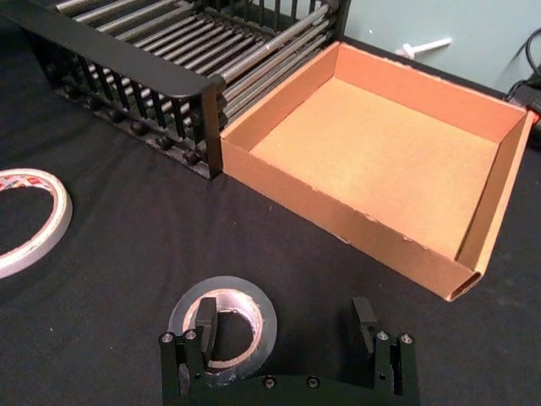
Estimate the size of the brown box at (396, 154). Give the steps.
Physical span ≈ 20.2 cm
Edge pixels: (279, 86), (502, 215)
Apparent span = √((502 − 279)² + (215 − 86)²) = 258 px
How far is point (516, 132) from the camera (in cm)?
28.9
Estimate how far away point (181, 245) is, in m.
0.238
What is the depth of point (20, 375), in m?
0.183
